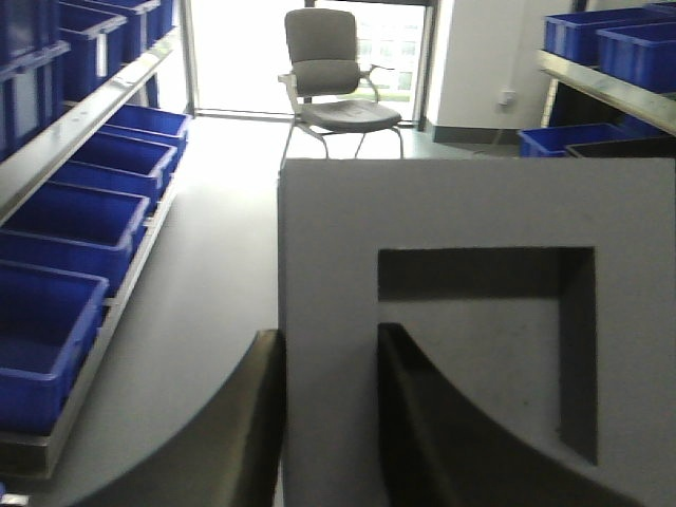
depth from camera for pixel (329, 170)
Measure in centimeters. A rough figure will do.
The depth is 11cm.
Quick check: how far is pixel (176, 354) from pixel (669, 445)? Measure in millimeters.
roughly 1595mm
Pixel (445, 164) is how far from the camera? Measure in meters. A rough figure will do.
Maybe 0.12m.
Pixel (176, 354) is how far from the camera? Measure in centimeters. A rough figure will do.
159cm, roughly.
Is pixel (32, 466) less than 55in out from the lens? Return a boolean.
true
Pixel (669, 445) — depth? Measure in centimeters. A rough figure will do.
12cm.
